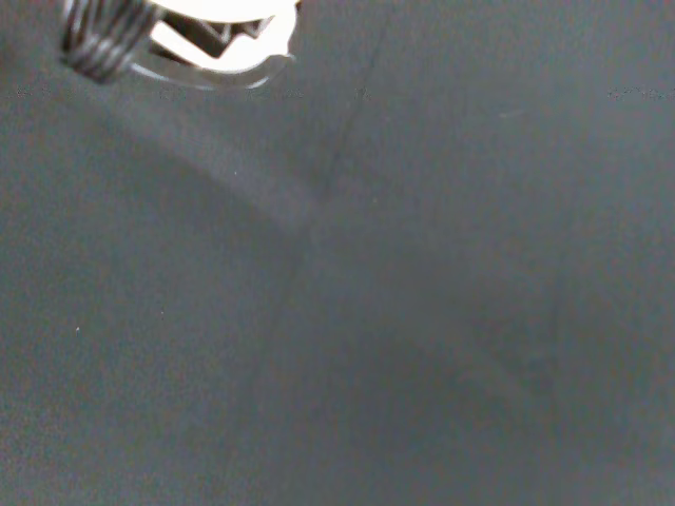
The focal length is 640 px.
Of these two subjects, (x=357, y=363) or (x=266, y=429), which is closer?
(x=266, y=429)

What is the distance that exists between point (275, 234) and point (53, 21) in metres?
0.147

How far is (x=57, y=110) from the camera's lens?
0.293 m

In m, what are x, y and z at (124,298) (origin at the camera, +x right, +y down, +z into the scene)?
(-0.100, 0.021, 0.301)

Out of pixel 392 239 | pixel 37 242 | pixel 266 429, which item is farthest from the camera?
pixel 392 239

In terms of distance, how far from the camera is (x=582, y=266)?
1.725 ft

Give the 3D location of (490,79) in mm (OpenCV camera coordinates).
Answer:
(113, -131, 485)

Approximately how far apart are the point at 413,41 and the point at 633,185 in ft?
0.903

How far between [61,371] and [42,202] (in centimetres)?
7.4

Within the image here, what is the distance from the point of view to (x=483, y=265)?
0.453 m

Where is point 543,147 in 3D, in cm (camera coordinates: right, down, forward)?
(16.1, -8.5, 51.5)

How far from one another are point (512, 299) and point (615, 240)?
0.152 meters

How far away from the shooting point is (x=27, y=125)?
11.22 inches

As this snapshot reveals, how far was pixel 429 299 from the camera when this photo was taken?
41.8 centimetres

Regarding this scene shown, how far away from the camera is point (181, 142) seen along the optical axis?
328 millimetres

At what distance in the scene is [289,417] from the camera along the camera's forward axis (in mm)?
345

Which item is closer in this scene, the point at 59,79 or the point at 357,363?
the point at 59,79

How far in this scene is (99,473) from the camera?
0.932 feet

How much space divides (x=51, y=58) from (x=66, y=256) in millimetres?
91

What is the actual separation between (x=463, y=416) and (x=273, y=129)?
0.725 ft

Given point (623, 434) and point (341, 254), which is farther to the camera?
point (623, 434)

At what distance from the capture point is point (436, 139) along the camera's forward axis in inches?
17.37

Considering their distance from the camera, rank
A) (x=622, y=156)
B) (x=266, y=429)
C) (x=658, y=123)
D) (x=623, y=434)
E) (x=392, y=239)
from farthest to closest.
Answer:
1. (x=658, y=123)
2. (x=622, y=156)
3. (x=623, y=434)
4. (x=392, y=239)
5. (x=266, y=429)
